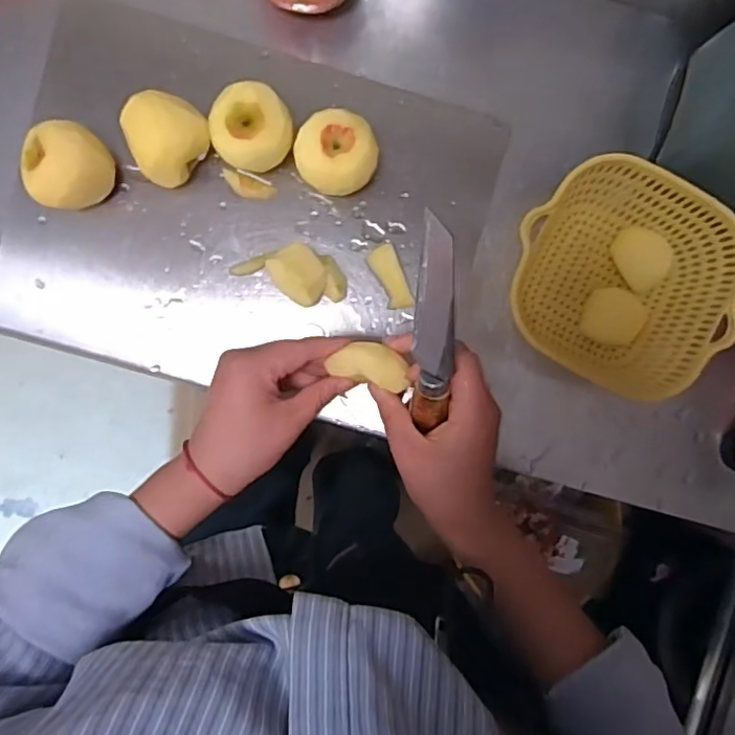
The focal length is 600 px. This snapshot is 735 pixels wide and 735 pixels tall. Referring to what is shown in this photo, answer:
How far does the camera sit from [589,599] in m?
1.024

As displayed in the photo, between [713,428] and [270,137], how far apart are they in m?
0.468

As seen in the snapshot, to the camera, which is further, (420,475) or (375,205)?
(375,205)

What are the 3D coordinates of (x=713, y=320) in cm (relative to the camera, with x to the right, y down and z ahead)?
(27.8, -3.7, 48.6)

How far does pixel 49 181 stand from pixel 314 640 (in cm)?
39.4

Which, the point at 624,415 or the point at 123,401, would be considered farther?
the point at 123,401

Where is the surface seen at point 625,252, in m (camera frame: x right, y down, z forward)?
(0.226, -0.100, 0.529)

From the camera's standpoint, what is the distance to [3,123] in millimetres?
515

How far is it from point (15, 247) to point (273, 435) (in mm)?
333

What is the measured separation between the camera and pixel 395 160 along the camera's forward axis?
0.525 m

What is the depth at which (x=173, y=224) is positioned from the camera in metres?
0.524

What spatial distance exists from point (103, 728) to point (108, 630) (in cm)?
12.7

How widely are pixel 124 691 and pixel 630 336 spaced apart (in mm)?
466

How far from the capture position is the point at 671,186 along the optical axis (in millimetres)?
481

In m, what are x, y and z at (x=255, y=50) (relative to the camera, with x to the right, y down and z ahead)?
(-0.097, -0.274, 0.523)

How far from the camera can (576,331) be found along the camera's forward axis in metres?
0.537

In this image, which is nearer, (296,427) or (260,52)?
(296,427)

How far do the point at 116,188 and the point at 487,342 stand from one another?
13.84 inches

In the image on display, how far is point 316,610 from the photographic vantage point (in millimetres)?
298

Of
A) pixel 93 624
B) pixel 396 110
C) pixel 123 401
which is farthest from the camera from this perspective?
pixel 123 401

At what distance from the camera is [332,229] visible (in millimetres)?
525

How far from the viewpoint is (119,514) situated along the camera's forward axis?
351 millimetres

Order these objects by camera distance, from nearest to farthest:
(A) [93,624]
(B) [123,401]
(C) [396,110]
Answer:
1. (A) [93,624]
2. (C) [396,110]
3. (B) [123,401]
